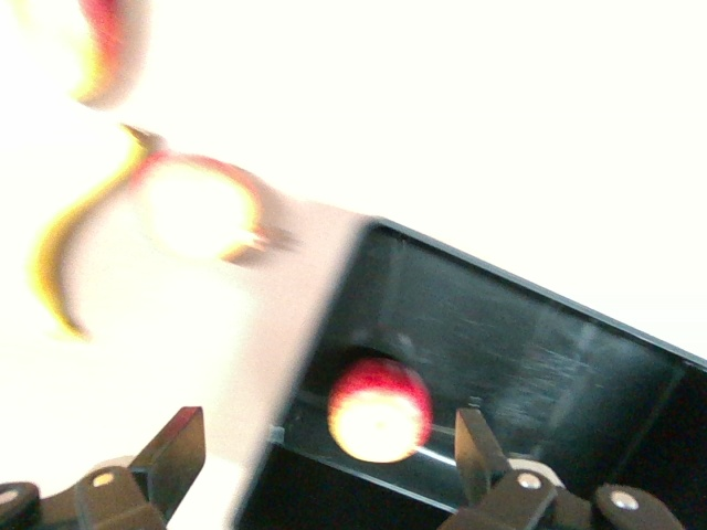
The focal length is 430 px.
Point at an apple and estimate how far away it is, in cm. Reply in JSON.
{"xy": [379, 410], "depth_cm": 30.6}
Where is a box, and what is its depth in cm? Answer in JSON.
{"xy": [530, 343], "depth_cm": 35.9}
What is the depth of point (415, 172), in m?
0.331
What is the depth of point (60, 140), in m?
0.332
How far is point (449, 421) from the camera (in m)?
0.377
